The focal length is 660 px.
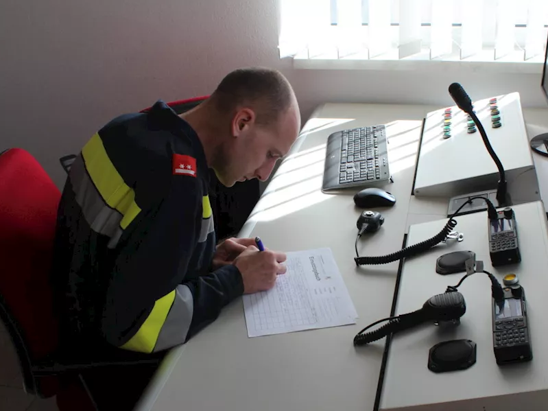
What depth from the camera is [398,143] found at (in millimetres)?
2025

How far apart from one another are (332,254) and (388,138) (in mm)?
739

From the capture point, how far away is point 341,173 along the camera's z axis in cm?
181

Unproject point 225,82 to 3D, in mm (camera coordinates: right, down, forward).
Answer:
(-101, -259, 1391)

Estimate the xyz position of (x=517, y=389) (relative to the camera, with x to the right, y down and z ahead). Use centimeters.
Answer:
(35, 26, 92)

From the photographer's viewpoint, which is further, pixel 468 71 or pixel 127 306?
pixel 468 71

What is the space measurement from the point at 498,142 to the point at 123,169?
102 cm

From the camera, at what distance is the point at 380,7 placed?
7.41 ft

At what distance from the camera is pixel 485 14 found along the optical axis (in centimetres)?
220

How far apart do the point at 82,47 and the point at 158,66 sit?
313mm

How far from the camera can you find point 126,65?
2.59m

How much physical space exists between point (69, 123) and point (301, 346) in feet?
6.36

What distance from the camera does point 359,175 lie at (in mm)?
1779

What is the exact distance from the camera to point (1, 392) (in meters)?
2.18

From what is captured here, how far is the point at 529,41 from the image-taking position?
7.00 feet

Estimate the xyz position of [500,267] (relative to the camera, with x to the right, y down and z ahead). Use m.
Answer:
(0.43, 0.12, 1.22)

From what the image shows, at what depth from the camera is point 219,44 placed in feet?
8.04

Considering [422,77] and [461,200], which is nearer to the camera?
[461,200]

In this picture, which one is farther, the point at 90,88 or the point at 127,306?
the point at 90,88

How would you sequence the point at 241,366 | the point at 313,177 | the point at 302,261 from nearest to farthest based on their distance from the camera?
the point at 241,366 → the point at 302,261 → the point at 313,177

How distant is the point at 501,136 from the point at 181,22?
1281 millimetres

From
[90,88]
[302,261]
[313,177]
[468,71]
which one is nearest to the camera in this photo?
[302,261]

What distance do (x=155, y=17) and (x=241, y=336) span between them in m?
1.62
